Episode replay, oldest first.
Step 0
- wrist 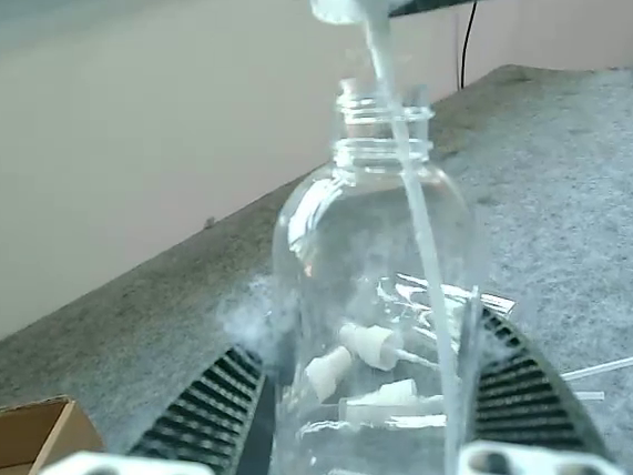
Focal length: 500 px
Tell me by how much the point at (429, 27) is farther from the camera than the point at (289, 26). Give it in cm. Close to 10.7 centimeters.
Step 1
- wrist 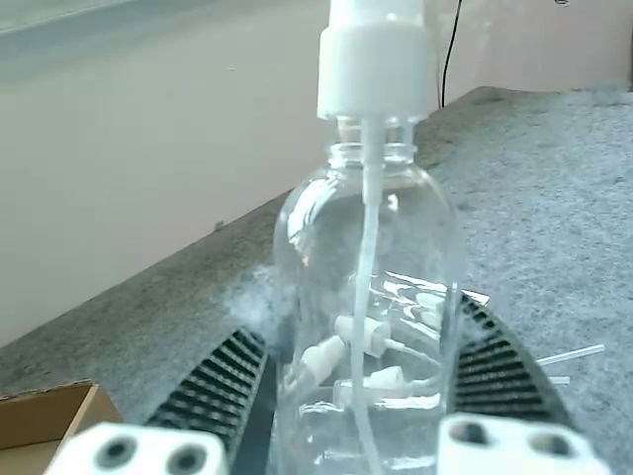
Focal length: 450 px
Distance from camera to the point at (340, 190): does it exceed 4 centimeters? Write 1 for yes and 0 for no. 1
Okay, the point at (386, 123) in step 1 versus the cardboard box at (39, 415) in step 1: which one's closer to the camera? The closer one is the point at (386, 123) in step 1.
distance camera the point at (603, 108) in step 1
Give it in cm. That's 52.3 centimeters.
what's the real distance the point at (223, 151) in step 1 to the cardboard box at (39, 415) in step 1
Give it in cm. About 30.4 centimeters.
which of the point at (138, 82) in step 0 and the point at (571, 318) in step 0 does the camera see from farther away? The point at (138, 82) in step 0 sits farther back.
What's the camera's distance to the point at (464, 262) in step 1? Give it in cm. The depth is 34.4 centimeters.
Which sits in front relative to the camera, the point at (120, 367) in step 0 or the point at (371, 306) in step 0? Closer: the point at (371, 306) in step 0
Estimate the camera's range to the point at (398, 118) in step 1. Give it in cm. Approximately 9.7 centimeters.
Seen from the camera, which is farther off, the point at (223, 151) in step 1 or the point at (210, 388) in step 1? The point at (223, 151) in step 1, by depth.
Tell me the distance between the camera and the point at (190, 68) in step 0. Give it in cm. Maybe 46.0 centimeters.
